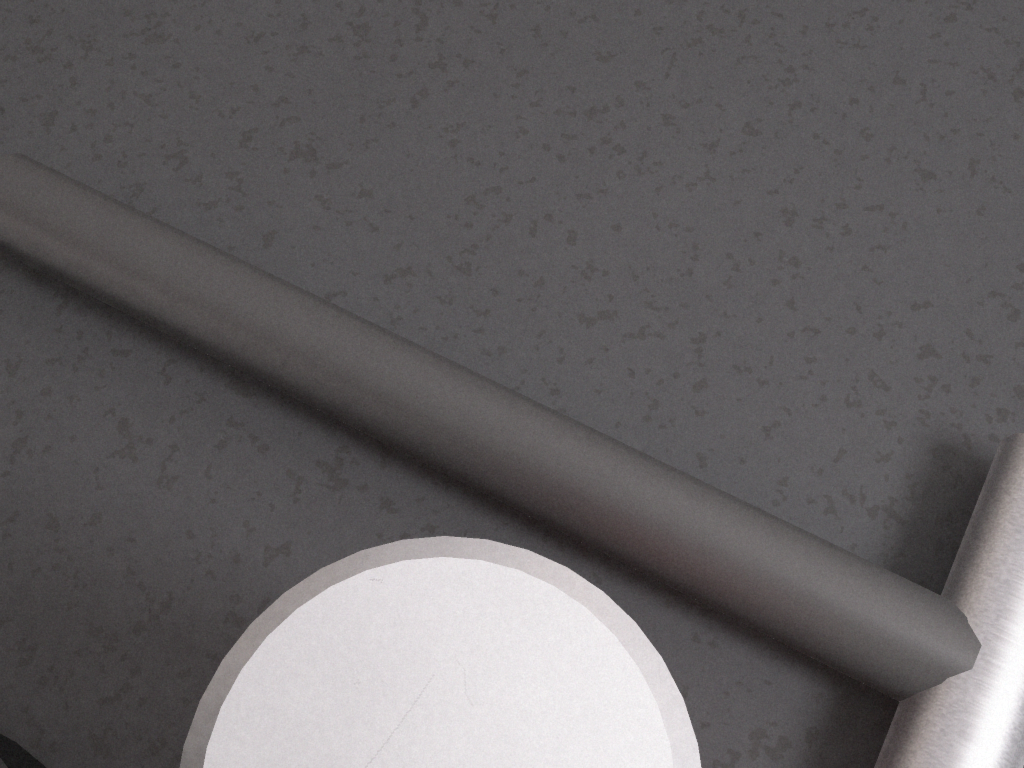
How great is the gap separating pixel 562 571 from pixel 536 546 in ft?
0.409

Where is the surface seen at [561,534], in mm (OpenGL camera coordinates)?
(12, -36, -284)

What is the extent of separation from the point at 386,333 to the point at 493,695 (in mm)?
145

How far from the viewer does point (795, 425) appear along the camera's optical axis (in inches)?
11.60

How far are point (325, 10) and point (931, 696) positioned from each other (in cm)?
24.5

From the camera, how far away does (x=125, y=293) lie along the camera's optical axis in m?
0.288

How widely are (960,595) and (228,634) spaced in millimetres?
163

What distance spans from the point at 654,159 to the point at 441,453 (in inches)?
4.31

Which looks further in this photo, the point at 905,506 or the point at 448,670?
the point at 905,506

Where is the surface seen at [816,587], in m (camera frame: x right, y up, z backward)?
(0.064, -0.043, -0.253)

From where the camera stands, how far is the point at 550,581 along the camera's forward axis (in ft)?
0.510

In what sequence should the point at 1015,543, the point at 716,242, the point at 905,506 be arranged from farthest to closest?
the point at 716,242, the point at 905,506, the point at 1015,543

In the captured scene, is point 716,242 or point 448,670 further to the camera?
point 716,242

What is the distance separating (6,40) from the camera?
13.52 inches

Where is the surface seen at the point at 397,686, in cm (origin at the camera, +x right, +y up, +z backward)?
(-1.4, -3.8, -15.0)

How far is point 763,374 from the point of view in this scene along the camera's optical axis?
300mm

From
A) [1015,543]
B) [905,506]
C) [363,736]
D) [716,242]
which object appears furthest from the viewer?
[716,242]

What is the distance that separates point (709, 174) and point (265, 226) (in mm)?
120

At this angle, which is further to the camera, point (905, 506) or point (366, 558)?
point (905, 506)

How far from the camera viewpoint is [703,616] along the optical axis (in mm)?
276

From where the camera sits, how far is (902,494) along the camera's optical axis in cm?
28.7

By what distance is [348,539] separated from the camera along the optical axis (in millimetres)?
284

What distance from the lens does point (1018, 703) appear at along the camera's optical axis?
24.3 cm
